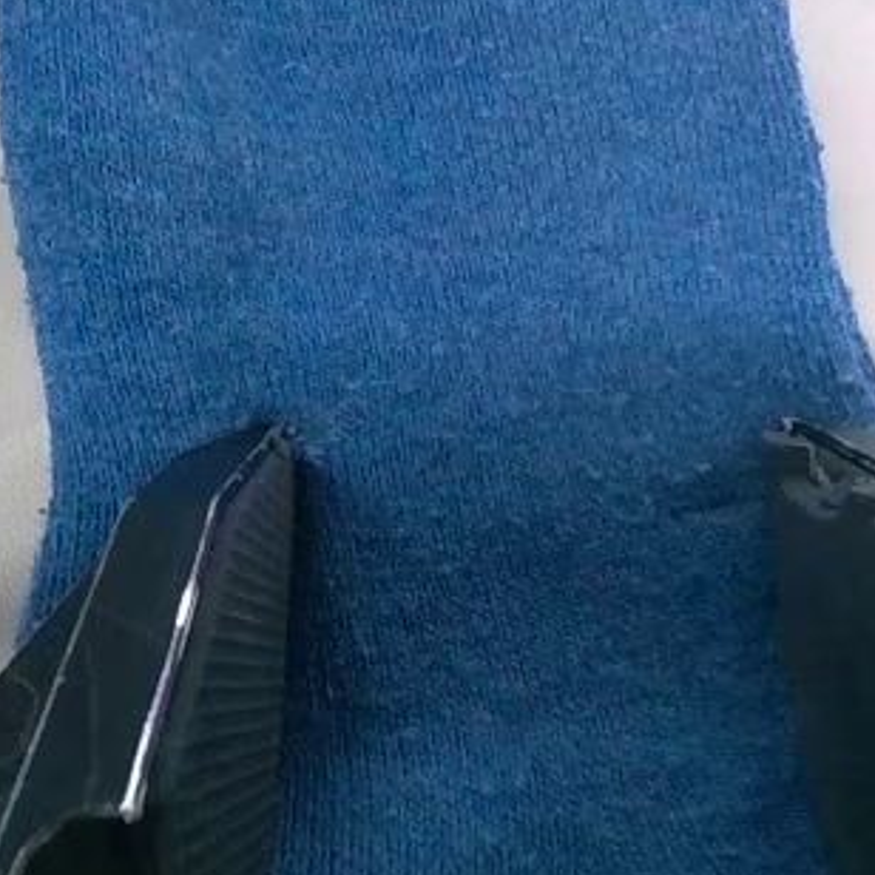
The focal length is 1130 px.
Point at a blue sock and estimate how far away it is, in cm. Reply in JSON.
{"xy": [407, 140], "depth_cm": 10.8}
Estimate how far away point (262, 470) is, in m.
0.09
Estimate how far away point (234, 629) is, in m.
0.07
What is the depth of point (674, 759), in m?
0.09
